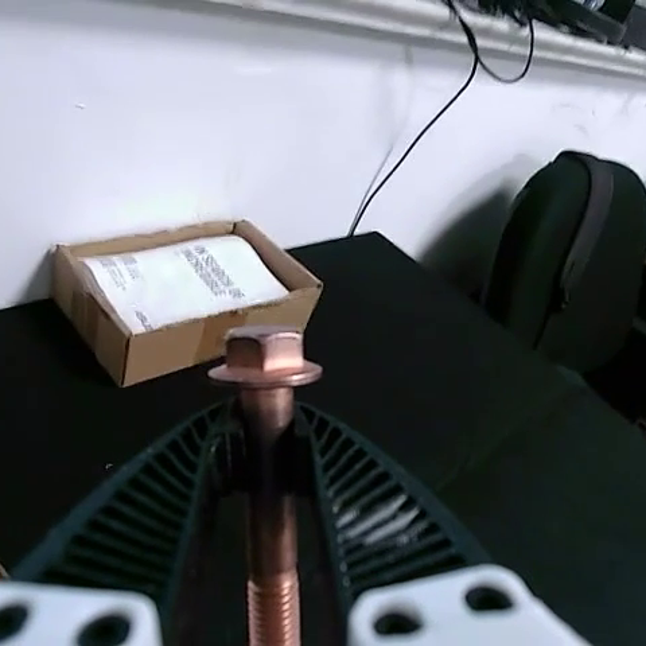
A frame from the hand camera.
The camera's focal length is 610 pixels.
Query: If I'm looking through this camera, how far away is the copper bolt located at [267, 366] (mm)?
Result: I'd say 117 millimeters.
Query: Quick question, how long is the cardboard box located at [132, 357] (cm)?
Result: It comes to about 20.0 centimeters.
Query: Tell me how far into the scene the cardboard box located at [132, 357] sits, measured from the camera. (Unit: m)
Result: Depth: 0.408 meters.
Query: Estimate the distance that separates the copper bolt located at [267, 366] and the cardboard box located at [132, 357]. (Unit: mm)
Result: Approximately 313 millimeters.
